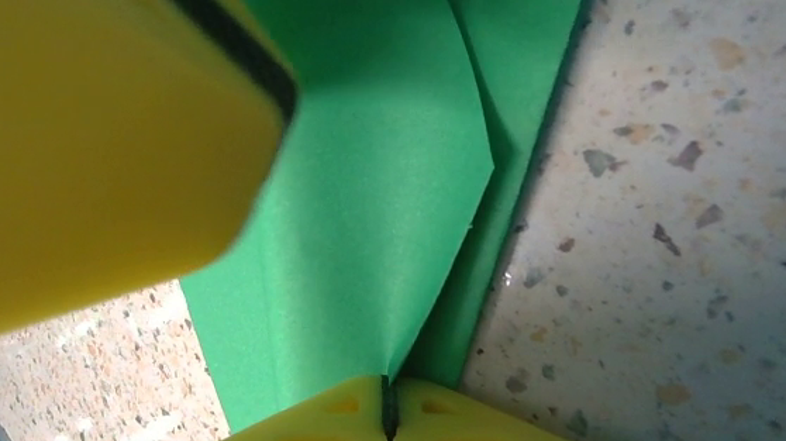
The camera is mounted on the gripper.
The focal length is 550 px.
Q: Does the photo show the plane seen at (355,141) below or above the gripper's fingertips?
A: above
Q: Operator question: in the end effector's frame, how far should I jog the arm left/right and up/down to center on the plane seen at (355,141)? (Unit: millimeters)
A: left: 6 millimeters / up: 42 millimeters
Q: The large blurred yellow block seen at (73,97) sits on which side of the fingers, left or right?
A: left
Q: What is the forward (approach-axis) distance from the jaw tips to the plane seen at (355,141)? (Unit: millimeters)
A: 14 millimeters
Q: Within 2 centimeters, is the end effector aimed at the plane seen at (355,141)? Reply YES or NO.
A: NO
